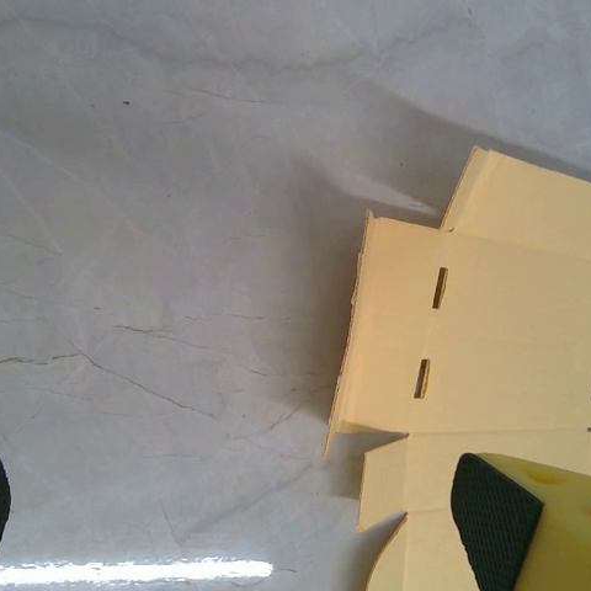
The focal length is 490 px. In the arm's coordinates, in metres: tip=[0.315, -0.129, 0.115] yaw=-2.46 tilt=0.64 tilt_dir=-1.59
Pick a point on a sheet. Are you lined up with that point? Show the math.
Sheet: at (490, 334)
Where the gripper would land if lowered vertically: (114, 395)
Gap right in the image ≈ 0.193 m
Gap up in the image ≈ 0.017 m
Image right, in the arm's axes = (cos(yaw), sin(yaw)) = (cos(-2.46), sin(-2.46)) = (-0.777, -0.630)
Image up, in the arm's axes = (-sin(yaw), cos(yaw)) = (0.630, -0.777)
Move = gap right · image right + gap up · image up = 0.193 · (-0.777, -0.630) + 0.017 · (0.630, -0.777) = (-0.139, -0.135) m
New position = tip + move = (0.315, -0.129) + (-0.139, -0.135) = (0.176, -0.264) m
Length of the move = √((-0.139)² + (-0.135)²) = 0.194 m
Lined up (within 0.02 m)? 0.194 ≥ 0.02, so no
